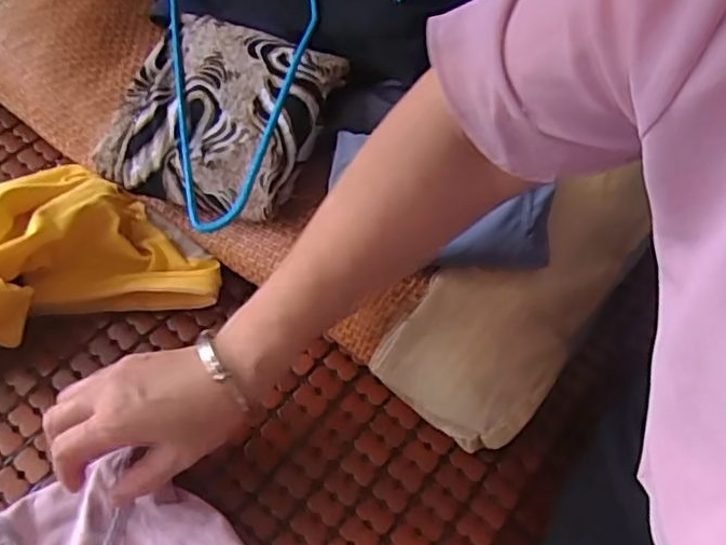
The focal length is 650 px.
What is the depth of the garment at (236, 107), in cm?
49.9
